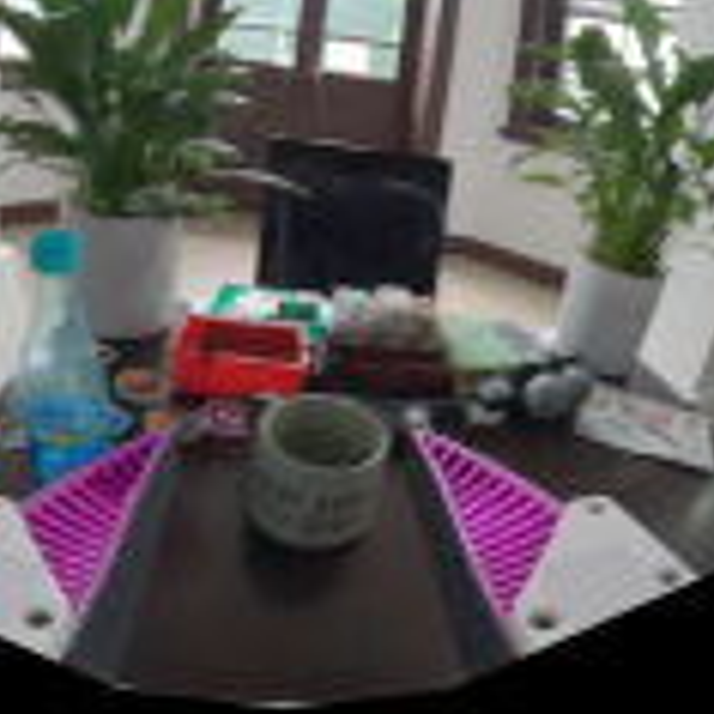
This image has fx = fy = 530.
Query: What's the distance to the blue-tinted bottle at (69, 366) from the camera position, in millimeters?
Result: 302 millimetres
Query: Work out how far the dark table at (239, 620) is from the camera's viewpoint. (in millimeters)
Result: 325 millimetres
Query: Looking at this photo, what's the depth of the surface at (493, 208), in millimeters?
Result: 3522 millimetres
